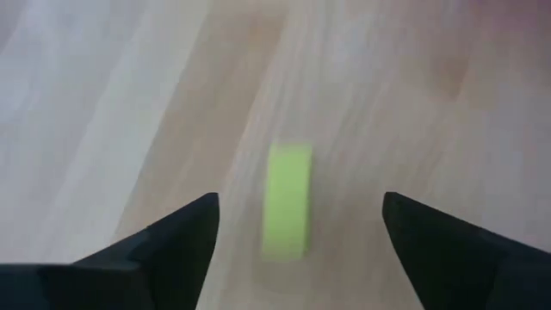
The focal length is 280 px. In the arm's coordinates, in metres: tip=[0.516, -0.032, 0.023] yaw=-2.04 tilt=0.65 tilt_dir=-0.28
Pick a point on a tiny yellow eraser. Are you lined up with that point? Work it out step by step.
Tiny yellow eraser: pixel (289, 160)
Where the gripper would land if lowered vertically: (306, 211)
Gap right in the picture ≈ -0.006 m
Gap up in the picture ≈ 0.024 m
Picture right, in the arm's axes = (cos(yaw), sin(yaw)) = (cos(-2.04), sin(-2.04)) = (-0.452, -0.892)
Picture up, in the arm's axes = (-sin(yaw), cos(yaw)) = (0.892, -0.452)
Move = gap right × picture right + gap up × picture up = -0.006 × (-0.452, -0.892) + 0.024 × (0.892, -0.452) = (0.024, -0.005) m
New position = tip + move = (0.516, -0.032) + (0.024, -0.005) = (0.540, -0.037) m
Distance to move = √(0.024² + (-0.005)²) = 0.025 m
Lined up (within 0.02 m)? 0.025 ≥ 0.02, so no
